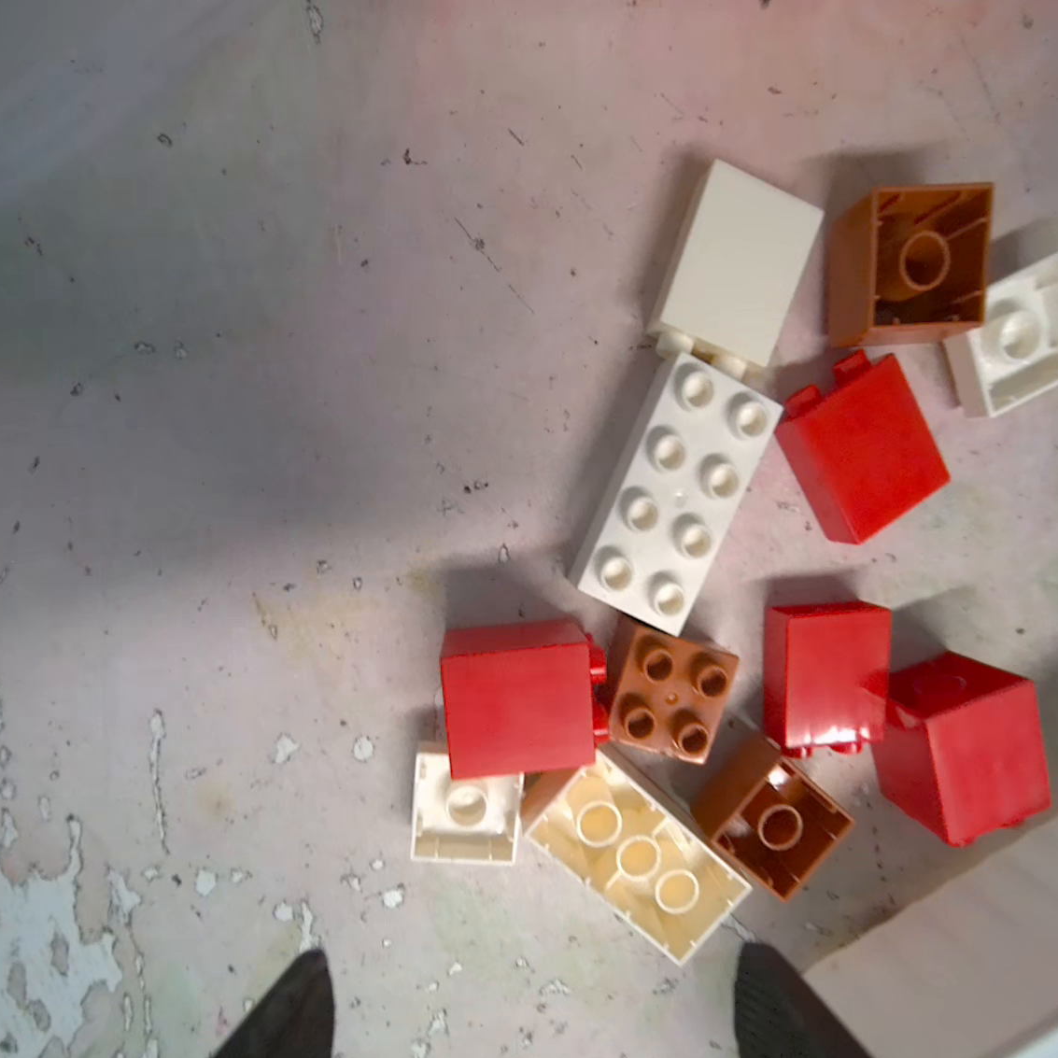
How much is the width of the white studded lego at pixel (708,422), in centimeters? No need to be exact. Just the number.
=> 3
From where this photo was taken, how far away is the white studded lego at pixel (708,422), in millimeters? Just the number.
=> 167
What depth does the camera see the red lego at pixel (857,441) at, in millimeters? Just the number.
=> 174
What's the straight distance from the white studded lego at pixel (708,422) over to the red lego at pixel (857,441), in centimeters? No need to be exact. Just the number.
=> 4
